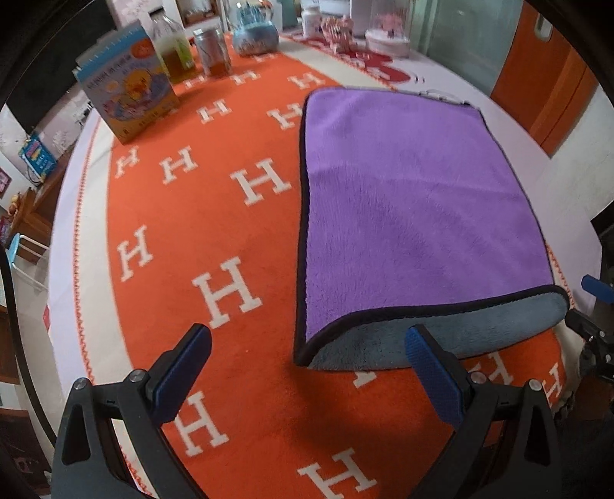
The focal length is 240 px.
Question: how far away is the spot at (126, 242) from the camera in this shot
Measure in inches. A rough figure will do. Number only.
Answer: 8

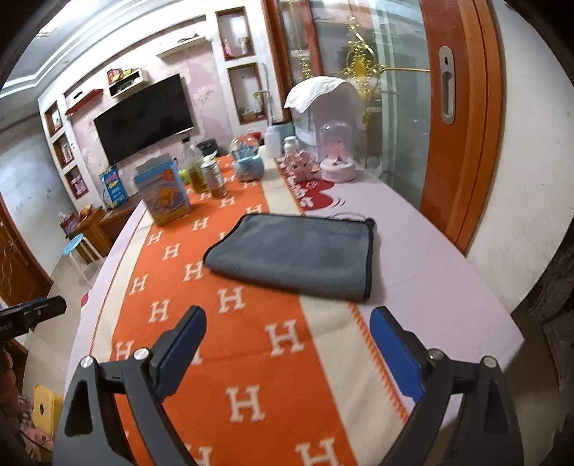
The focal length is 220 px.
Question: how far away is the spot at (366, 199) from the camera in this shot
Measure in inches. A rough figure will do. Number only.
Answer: 20

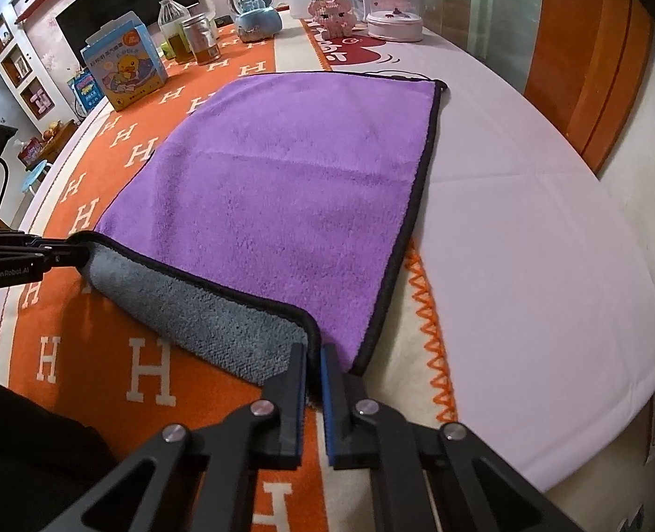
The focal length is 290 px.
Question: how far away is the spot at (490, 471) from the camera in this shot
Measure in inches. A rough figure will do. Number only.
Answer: 2

